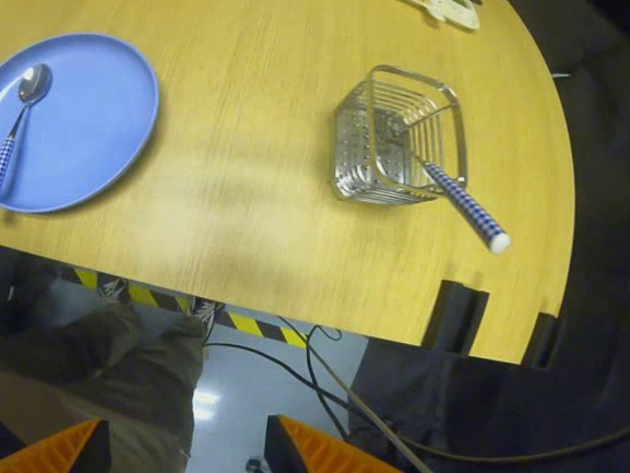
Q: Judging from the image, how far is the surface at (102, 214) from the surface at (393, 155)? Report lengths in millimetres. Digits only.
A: 272
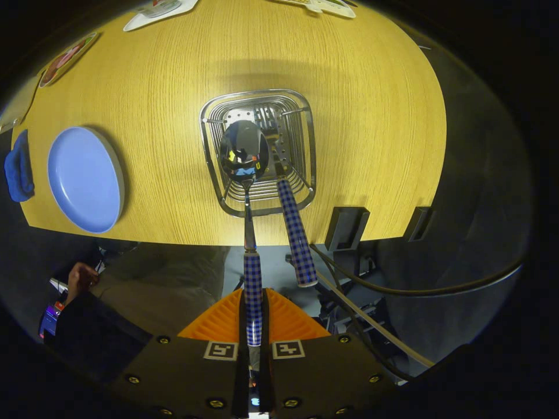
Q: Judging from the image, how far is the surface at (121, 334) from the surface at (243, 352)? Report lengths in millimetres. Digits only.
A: 302
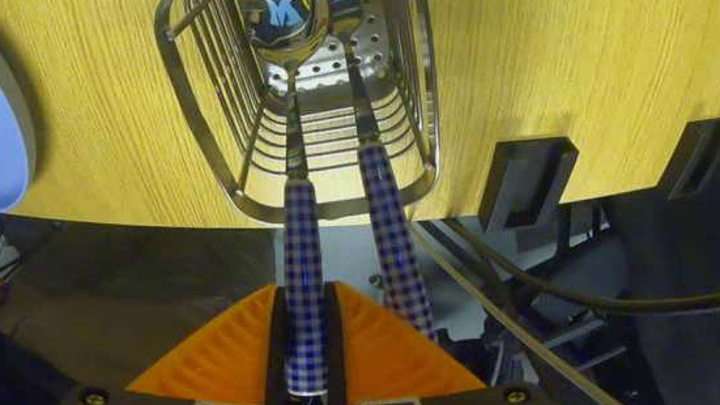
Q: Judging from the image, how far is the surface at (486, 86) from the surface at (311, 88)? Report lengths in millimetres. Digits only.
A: 103
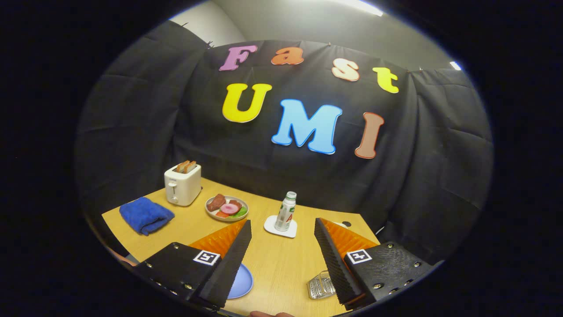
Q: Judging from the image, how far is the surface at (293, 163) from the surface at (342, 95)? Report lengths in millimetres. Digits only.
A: 525
